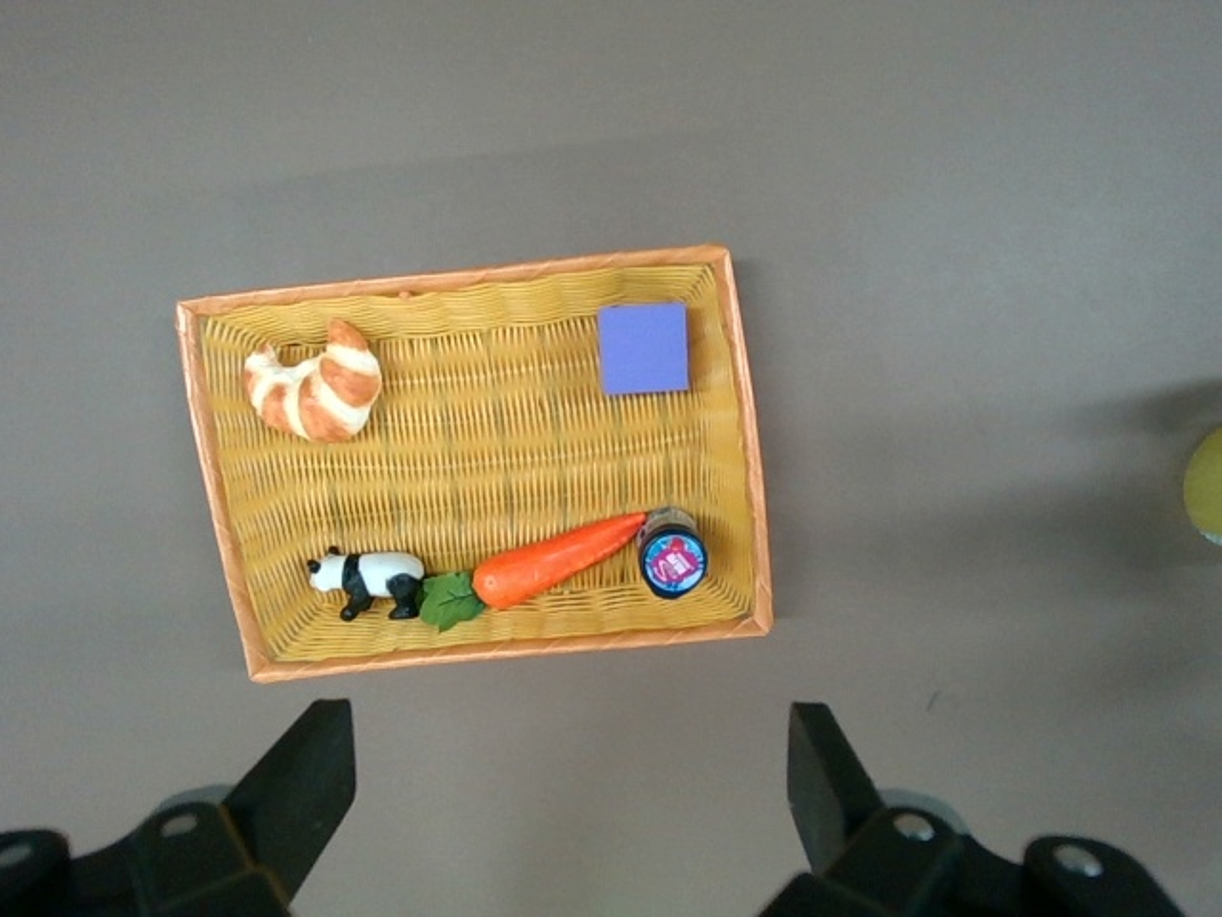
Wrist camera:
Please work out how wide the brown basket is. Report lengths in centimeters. 27.7 cm
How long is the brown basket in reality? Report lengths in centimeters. 39.4 cm
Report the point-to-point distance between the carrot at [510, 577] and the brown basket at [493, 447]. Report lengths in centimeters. 10.3 cm
